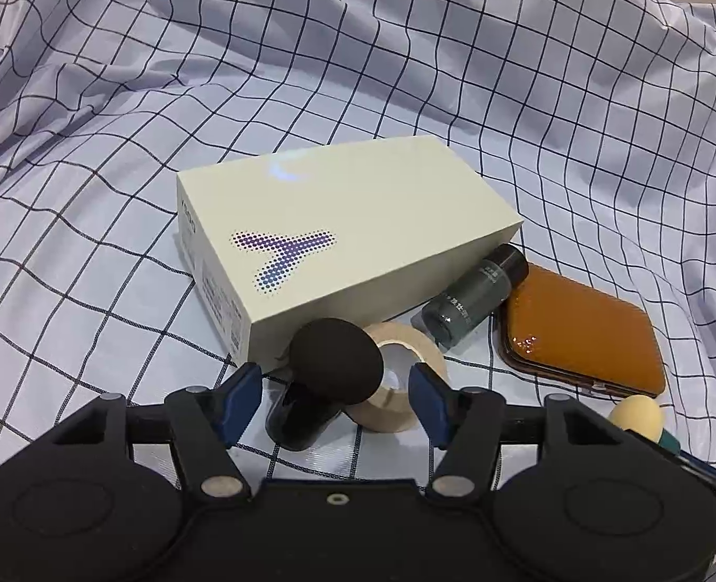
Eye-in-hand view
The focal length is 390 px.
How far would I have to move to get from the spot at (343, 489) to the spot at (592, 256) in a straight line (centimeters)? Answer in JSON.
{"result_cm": 34.8}
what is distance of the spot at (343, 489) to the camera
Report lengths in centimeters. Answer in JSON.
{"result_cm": 6.1}
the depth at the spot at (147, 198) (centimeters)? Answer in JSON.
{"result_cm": 22.3}
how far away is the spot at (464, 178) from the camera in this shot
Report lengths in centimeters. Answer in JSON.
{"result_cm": 23.6}
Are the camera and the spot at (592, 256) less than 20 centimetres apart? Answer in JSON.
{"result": false}
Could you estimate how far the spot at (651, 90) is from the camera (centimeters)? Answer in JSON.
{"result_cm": 30.0}
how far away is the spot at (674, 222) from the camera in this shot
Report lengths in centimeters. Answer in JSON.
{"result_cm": 35.0}
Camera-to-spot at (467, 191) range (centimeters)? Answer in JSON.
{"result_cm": 22.6}
